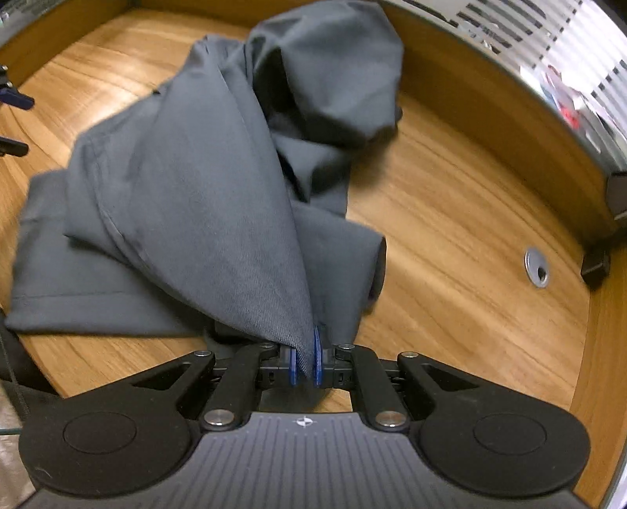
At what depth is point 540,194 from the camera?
0.368m

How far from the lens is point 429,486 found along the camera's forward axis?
38mm

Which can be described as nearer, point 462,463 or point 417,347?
point 462,463

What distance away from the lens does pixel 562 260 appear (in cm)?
33.9

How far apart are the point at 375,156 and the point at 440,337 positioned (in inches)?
8.55

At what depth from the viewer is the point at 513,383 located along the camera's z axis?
0.888 feet

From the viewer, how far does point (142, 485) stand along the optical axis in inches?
1.28

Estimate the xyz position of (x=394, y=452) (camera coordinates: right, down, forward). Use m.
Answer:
(0.015, 0.035, 0.048)

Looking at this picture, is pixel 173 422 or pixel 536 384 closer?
pixel 173 422

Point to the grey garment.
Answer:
[204,188]

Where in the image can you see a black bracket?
[595,265]

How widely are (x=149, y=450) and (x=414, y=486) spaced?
0.163 feet

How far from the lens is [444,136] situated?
1.175 feet

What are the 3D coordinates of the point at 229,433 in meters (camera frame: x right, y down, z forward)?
(-0.019, 0.034, 0.053)

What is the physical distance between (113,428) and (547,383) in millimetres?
433

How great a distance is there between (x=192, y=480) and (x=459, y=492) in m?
0.046

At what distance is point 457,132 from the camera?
369 millimetres

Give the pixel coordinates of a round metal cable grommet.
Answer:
(536, 267)

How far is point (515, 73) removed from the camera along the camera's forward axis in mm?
246
